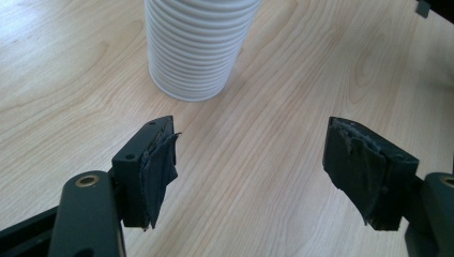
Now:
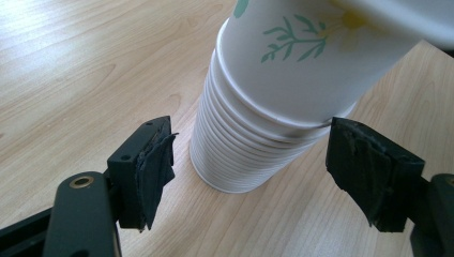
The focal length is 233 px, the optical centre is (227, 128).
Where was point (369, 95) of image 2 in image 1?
[327, 27]
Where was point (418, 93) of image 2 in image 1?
[375, 27]
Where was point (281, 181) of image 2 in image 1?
[237, 93]
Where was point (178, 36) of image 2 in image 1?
out of view
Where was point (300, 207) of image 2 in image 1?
[255, 113]
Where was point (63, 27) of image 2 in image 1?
out of view
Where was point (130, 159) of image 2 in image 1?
on the gripper
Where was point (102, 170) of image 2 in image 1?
[68, 80]
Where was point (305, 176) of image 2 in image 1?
[261, 89]
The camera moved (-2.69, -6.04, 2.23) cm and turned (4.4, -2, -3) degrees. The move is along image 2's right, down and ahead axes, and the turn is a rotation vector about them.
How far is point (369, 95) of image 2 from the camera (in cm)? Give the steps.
Same point in image 1: (327, 27)
Lens distortion: small
With the camera's turn undone = (327, 27) rotated by (-4.4, 2, 3) degrees = (338, 52)
Parallax in y = 52 - 95 = -43 px
Pixels from centre = 52 - 128 = -76 px
Depth = (focal length * move down - pixels from centre * move ahead) / parallax = (233 * (-6.04) - (-76) * 2.23) / (-43) = (-1407.32 - (-169.48)) / (-43) = -1237.84 / (-43) = 28.8 cm
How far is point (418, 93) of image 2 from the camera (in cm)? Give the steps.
Same point in image 1: (375, 27)
Lens distortion: small
With the camera's turn undone = (375, 27) rotated by (-4.4, 2, 3) degrees = (387, 53)
Parallax in y = 53 - 93 = -40 px
Pixels from centre = 53 - 128 = -75 px
Depth = (focal length * move down - pixels from centre * move ahead) / parallax = (233 * (-6.04) - (-75) * 2.23) / (-40) = (-1407.32 - (-167.25)) / (-40) = -1240.07 / (-40) = 31.0 cm
